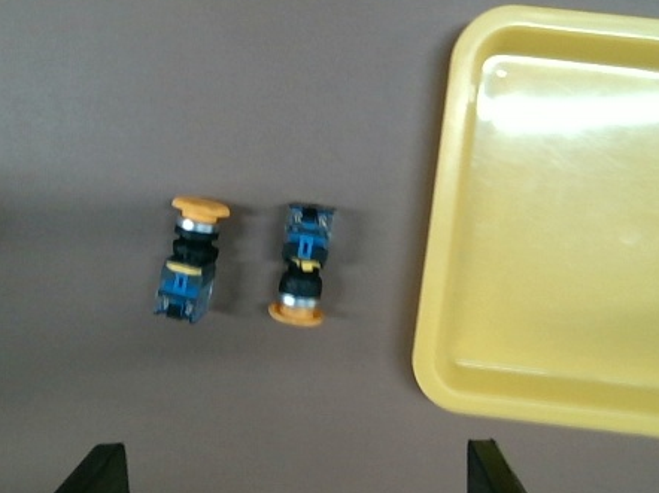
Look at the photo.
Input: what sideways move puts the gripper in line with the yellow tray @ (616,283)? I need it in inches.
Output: Right: 8.1 inches
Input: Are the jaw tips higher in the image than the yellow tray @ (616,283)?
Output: No
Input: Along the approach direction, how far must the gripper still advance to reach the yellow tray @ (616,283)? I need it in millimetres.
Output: About 233 millimetres
